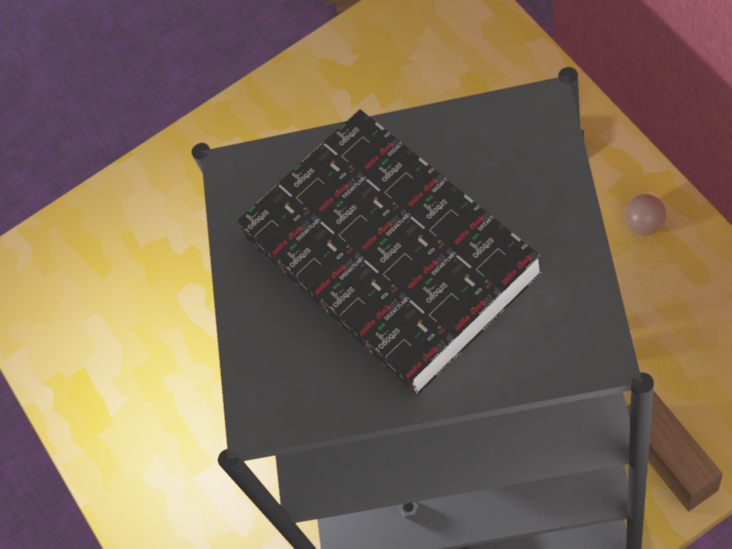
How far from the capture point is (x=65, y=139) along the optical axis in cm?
288.0

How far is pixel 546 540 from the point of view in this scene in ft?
5.406

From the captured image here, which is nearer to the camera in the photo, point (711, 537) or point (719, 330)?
point (719, 330)

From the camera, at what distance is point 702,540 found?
2290 mm

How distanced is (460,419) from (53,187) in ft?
6.269

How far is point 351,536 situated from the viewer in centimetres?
148.3

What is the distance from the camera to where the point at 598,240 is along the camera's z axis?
113.9 centimetres

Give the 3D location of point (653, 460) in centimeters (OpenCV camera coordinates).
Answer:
(35.8, 23.1, 165.1)

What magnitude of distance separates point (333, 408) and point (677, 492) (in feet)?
2.247

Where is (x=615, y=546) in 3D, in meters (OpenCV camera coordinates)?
(0.307, 0.334, 1.631)

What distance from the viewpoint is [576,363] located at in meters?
1.095

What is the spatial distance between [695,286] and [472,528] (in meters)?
0.520

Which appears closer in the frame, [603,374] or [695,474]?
[603,374]

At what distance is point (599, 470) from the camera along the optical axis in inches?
57.78

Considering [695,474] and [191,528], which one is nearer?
[695,474]

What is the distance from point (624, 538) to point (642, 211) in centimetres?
43.6

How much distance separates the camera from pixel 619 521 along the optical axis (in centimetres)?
164.3
